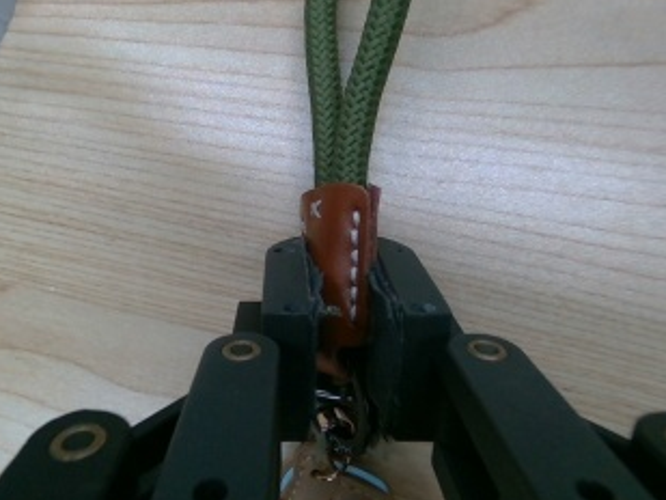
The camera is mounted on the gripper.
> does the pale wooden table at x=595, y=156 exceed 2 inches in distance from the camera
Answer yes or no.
Yes
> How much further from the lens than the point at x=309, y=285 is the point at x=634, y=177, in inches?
1.2
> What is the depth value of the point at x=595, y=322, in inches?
4.4
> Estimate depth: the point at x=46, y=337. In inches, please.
4.7
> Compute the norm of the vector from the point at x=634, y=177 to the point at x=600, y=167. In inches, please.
0.3
